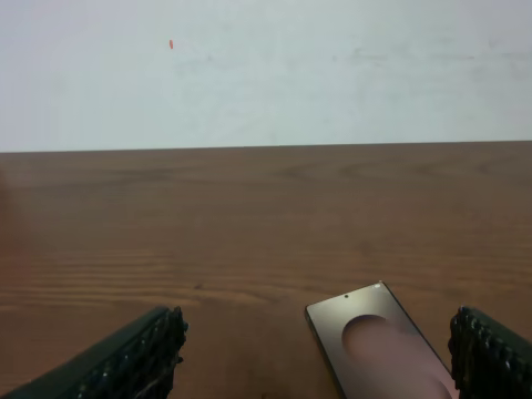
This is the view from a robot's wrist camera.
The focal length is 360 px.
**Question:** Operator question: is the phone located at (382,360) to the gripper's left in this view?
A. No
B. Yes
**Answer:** A

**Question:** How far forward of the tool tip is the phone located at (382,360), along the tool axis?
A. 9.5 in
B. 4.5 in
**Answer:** B

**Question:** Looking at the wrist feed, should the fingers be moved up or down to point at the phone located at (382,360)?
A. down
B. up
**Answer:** A

